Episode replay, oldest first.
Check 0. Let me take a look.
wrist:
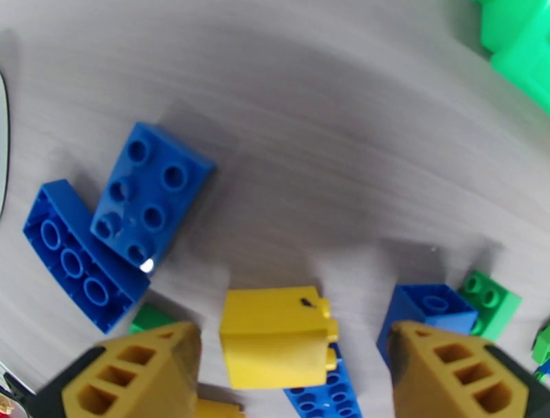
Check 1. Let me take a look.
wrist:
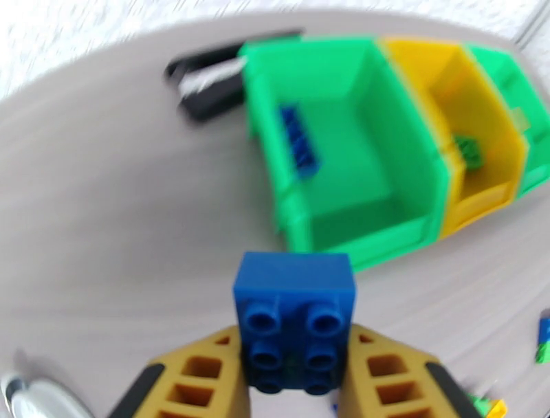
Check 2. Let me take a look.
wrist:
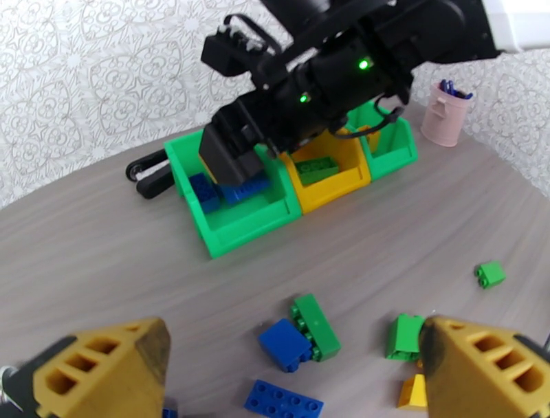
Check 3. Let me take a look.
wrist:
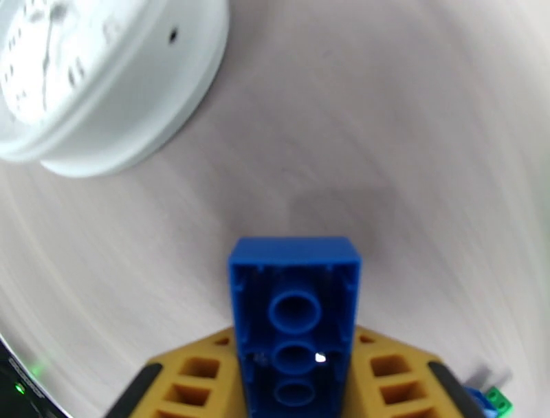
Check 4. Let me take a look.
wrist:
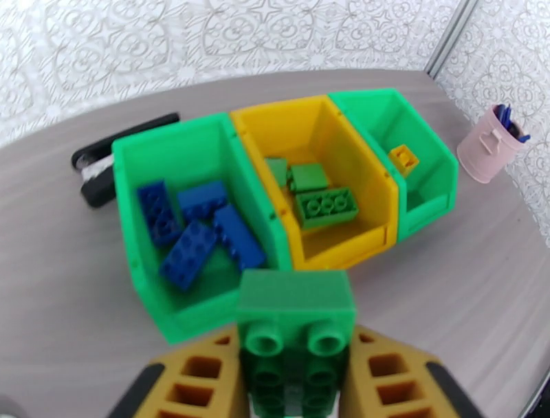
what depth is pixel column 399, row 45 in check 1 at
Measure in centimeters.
The depth is 22.3 cm.
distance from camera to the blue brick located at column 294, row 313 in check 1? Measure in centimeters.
About 6.7 cm.
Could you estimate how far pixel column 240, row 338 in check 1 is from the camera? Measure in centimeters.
It's 7.4 cm away.
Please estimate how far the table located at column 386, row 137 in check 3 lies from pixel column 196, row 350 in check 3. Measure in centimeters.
Best guess: 10.3 cm.
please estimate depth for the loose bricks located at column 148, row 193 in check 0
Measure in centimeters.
I'd say 8.9 cm.
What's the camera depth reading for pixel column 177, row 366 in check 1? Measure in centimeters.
About 6.0 cm.
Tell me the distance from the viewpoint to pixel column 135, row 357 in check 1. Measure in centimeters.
Pixel column 135, row 357 in check 1 sits about 18.4 cm away.
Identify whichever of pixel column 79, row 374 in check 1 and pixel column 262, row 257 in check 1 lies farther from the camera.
Pixel column 79, row 374 in check 1 sits farther back.
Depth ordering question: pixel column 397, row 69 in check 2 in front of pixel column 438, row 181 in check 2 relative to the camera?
Yep
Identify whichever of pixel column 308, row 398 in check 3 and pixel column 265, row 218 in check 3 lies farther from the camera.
pixel column 265, row 218 in check 3
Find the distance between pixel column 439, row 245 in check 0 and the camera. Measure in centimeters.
About 12.3 cm from the camera.
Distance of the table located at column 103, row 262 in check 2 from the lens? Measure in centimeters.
31.5 cm, roughly.
